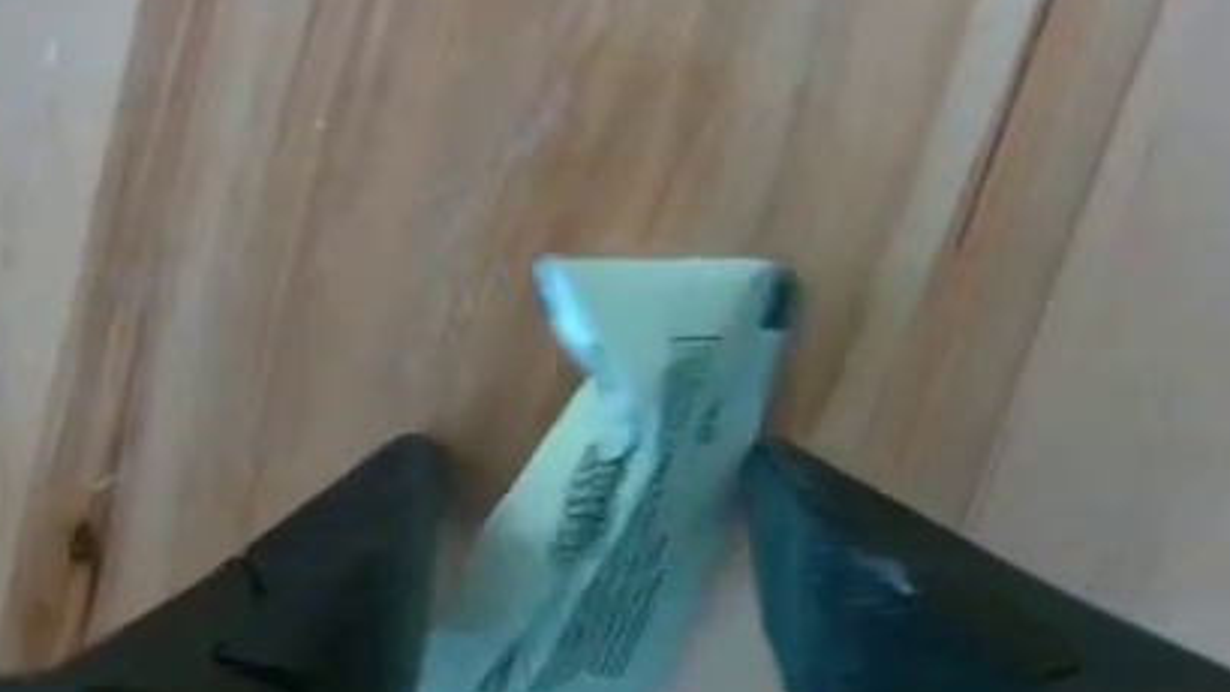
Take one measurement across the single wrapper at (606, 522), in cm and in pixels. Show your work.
Real span ≈ 2.3 cm
Opposite edges: (506, 493), (717, 554)
Span in pixels = √((717 − 506)² + (554 − 493)²) = 220 px
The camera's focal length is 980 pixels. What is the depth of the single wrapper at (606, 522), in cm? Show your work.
Depth = focal length × real span / span in pixels = 980 × 2.3 / 220 = 10.2 cm
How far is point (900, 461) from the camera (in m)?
0.10
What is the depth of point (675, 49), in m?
0.09
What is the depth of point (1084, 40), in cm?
9.3
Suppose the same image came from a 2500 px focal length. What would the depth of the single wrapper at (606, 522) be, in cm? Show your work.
Depth = focal length × real span / span in pixels = 2500 × 2.3 / 220 = 26.1 cm
